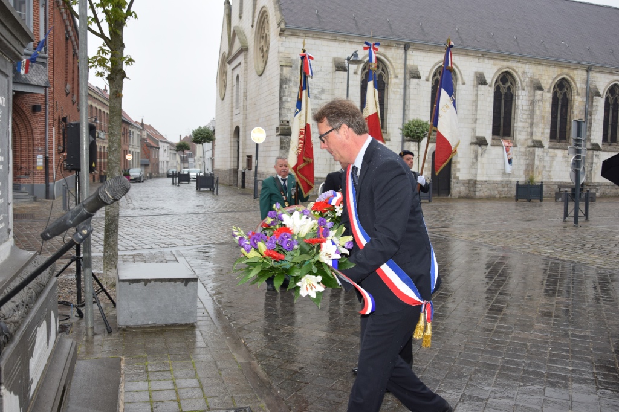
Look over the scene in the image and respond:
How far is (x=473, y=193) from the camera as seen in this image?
30078 mm

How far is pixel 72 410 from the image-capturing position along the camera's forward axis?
10.1 feet

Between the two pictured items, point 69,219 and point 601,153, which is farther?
point 601,153

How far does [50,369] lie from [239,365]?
1699 millimetres

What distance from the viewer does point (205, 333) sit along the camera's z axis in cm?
518

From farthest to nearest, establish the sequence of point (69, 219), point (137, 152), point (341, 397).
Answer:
point (137, 152) → point (341, 397) → point (69, 219)

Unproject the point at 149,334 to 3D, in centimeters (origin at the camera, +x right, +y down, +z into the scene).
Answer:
(-158, 127, 512)

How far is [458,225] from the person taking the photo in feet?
49.4

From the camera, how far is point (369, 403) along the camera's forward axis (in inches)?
110

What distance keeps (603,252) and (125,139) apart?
63.7m

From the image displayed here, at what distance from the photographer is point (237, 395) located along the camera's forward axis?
381cm

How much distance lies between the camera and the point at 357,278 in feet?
8.79

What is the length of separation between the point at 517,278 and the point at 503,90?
83.6 feet

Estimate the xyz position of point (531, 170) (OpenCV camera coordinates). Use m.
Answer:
(13.44, -2.18, 31.38)

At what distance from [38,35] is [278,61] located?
434 inches

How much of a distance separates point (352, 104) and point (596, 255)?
927 cm

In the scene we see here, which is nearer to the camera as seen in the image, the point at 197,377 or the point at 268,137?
the point at 197,377

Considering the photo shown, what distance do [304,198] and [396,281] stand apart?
6.48m

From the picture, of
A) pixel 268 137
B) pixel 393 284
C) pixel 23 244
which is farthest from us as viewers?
pixel 268 137

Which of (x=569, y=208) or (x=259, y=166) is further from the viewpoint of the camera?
(x=259, y=166)

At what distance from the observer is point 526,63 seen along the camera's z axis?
3067cm

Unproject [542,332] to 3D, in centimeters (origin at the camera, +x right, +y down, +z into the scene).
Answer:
(245, 133, 543)

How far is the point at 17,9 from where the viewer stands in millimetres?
15883
